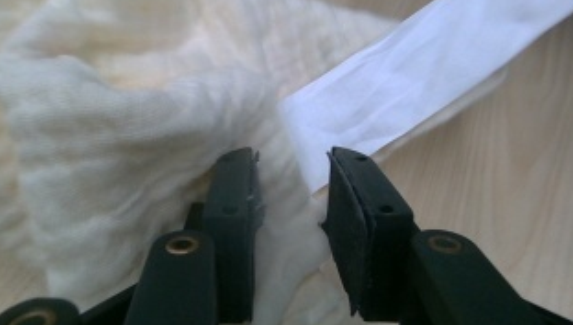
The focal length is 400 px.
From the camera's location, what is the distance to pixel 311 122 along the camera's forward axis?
0.390 feet

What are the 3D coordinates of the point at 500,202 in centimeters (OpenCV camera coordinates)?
(7.8, 1.5, 15.3)

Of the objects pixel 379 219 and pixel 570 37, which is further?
pixel 570 37

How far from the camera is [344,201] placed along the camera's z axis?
8.6 centimetres

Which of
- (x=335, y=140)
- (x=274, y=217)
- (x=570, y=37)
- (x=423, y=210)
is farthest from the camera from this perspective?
(x=570, y=37)

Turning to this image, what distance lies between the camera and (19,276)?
3.57 inches

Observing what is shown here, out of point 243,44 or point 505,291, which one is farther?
point 243,44

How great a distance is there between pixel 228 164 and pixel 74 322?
0.046 metres

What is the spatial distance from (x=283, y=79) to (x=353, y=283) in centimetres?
6.8

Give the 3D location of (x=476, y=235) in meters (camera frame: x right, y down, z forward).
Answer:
(0.065, 0.025, 0.143)

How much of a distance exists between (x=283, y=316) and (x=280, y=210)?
25mm

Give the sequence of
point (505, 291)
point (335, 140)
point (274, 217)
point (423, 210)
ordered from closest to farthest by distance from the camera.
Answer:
1. point (505, 291)
2. point (274, 217)
3. point (335, 140)
4. point (423, 210)

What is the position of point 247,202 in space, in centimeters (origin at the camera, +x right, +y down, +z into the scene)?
(-0.8, 0.8, 7.6)

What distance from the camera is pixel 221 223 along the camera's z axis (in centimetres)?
7.1

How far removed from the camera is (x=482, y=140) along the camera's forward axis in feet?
0.545

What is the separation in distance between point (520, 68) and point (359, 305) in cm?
16.9

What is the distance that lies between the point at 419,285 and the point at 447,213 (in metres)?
0.085

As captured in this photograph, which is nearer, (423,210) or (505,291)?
(505,291)

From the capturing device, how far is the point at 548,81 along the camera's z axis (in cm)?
19.5

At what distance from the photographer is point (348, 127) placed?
0.120m

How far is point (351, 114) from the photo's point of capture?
12.1 cm

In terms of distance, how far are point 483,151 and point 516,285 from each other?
0.170ft

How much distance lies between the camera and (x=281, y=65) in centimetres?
12.7
